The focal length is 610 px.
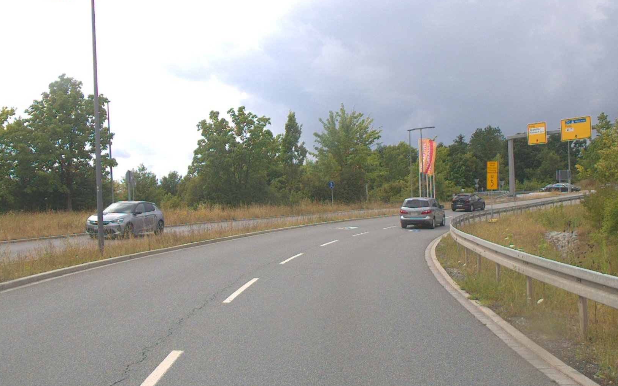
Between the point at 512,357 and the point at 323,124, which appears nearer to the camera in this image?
the point at 512,357

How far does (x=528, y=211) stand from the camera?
137ft

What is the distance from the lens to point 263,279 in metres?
12.0

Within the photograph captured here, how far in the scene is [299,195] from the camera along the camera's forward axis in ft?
189

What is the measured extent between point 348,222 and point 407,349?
102ft

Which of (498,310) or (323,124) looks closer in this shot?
(498,310)

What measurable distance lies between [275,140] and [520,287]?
173 ft

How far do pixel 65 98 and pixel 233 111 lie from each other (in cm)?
1508

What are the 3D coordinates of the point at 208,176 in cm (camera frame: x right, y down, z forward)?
(-857, -135, 5258)

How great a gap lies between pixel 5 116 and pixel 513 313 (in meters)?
42.9

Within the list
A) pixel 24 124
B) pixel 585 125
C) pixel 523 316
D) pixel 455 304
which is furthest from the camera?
pixel 585 125

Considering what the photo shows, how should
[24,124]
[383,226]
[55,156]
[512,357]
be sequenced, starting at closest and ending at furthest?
[512,357]
[383,226]
[55,156]
[24,124]

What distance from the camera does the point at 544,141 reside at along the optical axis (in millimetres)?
63483

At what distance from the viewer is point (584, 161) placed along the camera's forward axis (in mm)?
30952

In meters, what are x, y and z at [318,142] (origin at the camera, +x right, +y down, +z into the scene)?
(1.03, -5.12, 65.38)

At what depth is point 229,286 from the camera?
431 inches

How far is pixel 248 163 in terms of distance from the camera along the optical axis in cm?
5334

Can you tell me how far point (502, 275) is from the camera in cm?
1191

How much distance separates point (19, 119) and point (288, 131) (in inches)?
790

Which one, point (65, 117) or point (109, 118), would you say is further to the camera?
point (109, 118)

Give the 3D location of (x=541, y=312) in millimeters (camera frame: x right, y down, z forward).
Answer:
(3058, 1493, 8061)

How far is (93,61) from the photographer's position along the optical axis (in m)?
16.4

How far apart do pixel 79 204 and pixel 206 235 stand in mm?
26189
